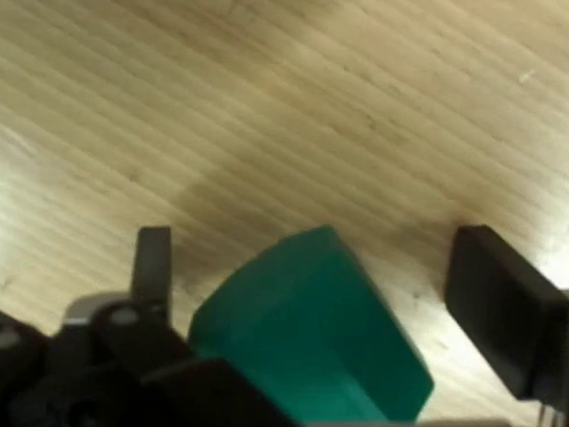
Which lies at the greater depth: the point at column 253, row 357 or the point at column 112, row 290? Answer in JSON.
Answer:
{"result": "point at column 112, row 290"}
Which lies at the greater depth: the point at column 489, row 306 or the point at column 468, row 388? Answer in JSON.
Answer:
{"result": "point at column 468, row 388"}
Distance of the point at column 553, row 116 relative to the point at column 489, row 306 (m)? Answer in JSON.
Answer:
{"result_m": 0.045}
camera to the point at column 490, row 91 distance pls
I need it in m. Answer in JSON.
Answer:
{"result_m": 0.158}
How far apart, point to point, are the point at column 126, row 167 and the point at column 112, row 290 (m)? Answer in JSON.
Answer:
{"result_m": 0.032}
